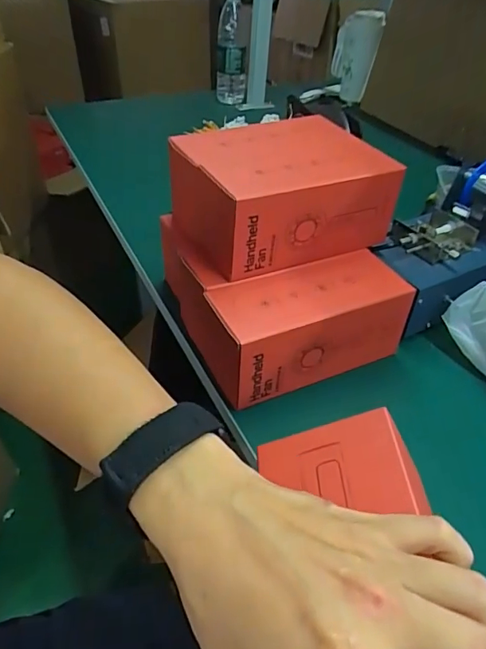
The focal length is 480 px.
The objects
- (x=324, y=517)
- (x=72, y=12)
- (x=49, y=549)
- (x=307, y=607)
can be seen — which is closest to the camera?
(x=307, y=607)

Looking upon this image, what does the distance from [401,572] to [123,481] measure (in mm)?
120

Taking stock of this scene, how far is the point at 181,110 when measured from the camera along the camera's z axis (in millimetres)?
1102

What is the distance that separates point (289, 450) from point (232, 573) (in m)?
0.10

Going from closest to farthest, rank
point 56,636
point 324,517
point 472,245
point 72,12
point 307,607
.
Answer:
1. point 307,607
2. point 324,517
3. point 56,636
4. point 472,245
5. point 72,12

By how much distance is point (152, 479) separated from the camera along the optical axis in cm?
21.2

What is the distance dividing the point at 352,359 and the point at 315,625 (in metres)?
0.31

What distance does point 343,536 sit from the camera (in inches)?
7.93

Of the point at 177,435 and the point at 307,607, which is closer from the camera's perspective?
the point at 307,607

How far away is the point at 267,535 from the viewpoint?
195mm

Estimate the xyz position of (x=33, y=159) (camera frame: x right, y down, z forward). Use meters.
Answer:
(-0.575, -0.455, 1.322)

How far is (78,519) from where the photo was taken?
112.7 centimetres

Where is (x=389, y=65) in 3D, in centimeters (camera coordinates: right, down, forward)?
(36.2, -63.7, 117.7)

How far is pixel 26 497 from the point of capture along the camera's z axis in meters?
1.14

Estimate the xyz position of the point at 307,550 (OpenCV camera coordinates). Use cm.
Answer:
(2.6, 9.0, 19.2)

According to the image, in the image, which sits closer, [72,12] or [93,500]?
[93,500]

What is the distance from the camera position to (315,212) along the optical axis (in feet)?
1.42

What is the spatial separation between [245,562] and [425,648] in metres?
0.07

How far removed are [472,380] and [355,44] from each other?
0.89 meters

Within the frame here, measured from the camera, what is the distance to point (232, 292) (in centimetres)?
43.7

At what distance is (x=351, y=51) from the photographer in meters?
1.06

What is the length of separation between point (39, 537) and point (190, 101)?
41.22 inches

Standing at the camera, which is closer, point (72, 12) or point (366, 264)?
point (366, 264)
